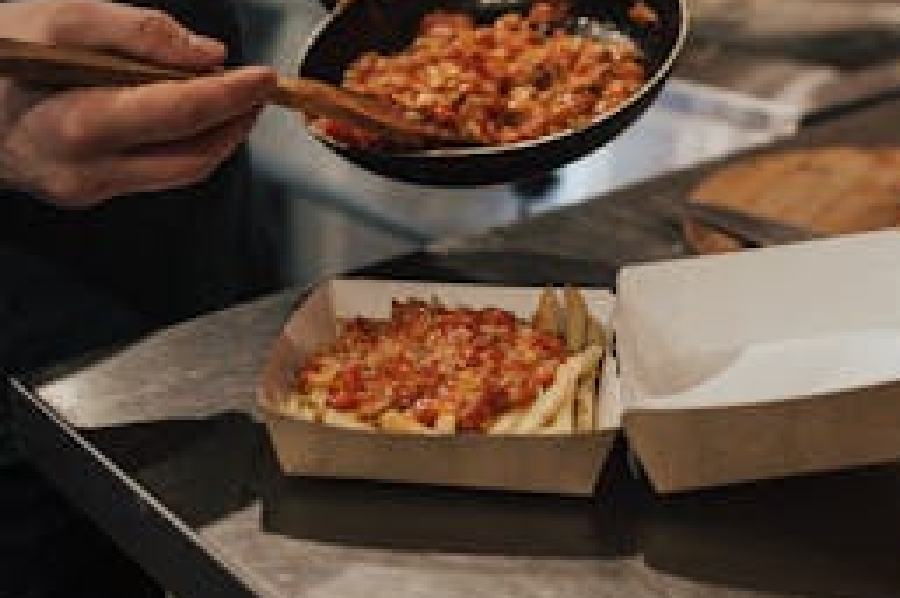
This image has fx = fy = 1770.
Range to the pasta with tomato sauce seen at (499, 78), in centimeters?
88.0 cm
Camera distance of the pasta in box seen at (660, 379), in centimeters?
73.7 cm
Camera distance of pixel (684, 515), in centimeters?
70.4 cm
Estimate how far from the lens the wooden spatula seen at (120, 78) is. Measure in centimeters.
70.7 cm
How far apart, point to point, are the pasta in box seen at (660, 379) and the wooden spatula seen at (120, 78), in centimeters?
25.3 cm
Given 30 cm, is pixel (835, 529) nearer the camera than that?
no
